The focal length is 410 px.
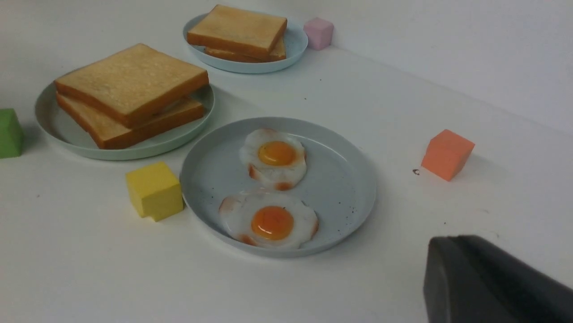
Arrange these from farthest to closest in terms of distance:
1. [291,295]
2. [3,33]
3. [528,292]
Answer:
[3,33] → [291,295] → [528,292]

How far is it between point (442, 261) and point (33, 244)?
1.106ft

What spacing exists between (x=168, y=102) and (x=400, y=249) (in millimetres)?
276

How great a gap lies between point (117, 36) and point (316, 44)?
298 millimetres

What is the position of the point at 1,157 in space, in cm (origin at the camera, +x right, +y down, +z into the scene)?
(-28.3, -1.1, 39.2)

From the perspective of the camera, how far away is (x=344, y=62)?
0.614 meters

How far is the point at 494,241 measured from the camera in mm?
377

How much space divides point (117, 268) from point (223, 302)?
0.291 ft

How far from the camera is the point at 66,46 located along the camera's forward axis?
0.566 m

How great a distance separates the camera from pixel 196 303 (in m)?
0.302

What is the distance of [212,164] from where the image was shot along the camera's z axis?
40.9 cm

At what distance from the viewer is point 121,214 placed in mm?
357

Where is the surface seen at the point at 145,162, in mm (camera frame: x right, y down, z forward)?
(-151, -7, 409)

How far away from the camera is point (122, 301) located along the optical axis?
29.7 cm

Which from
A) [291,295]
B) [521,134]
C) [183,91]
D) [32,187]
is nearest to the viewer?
[291,295]

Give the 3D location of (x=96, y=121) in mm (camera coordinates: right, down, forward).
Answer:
(-204, -49, 419)

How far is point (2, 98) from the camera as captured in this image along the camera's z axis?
46.3 centimetres

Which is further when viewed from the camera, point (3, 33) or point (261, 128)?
point (3, 33)

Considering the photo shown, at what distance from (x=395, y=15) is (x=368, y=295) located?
16.56 inches

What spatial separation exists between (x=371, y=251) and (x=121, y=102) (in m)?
0.281

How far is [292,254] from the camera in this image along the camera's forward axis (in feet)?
1.076

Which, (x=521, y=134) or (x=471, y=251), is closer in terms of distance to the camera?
(x=471, y=251)
